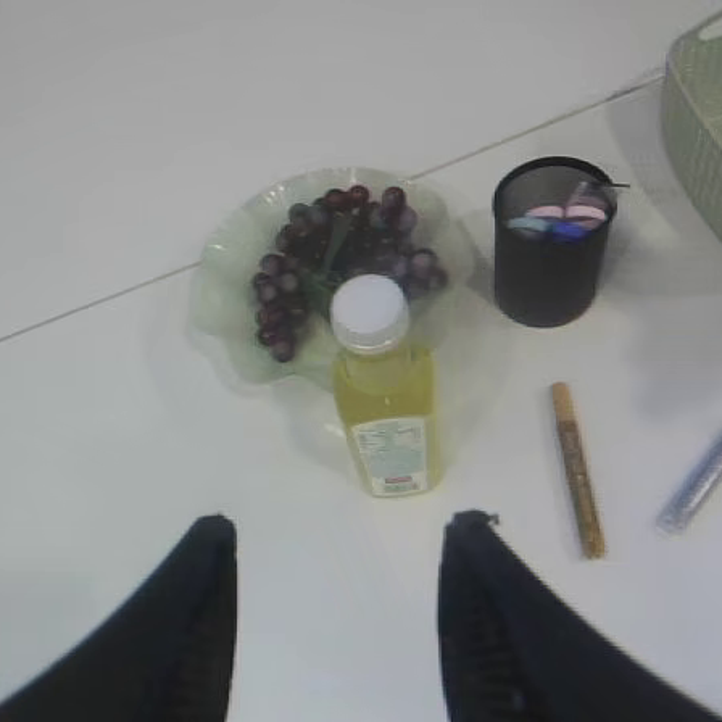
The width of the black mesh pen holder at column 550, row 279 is 7.3 cm.
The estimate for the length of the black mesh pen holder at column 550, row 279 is 12.6 cm.
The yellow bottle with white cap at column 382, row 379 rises 20.2 cm from the table.
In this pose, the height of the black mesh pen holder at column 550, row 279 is 10.8 cm.
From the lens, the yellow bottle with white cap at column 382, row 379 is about 44.1 cm away.
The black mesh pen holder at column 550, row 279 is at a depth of 56.6 cm.
